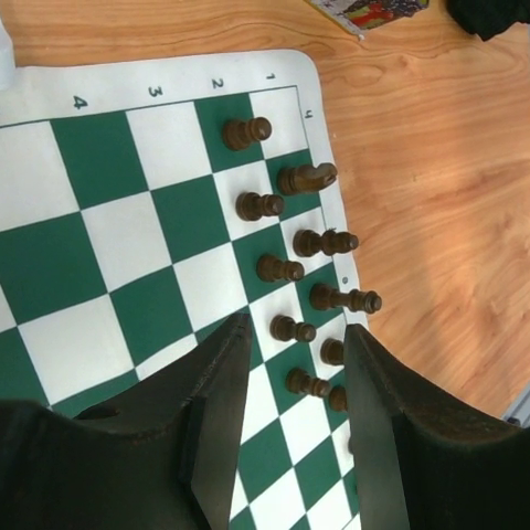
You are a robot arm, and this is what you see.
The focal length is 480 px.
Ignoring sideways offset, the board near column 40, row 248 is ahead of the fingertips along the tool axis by 4.7cm.
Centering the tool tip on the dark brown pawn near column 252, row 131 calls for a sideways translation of 2.4cm to the left.
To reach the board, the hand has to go left.
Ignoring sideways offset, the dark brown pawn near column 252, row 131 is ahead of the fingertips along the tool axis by 12.2cm.
